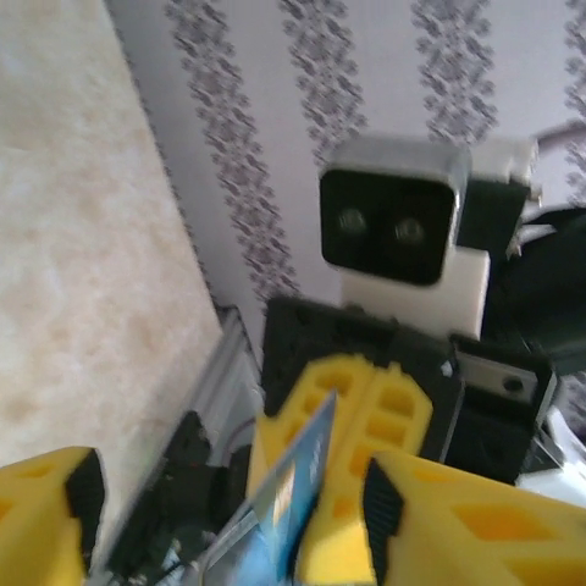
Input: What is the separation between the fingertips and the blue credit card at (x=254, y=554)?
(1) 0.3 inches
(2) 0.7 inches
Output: 2
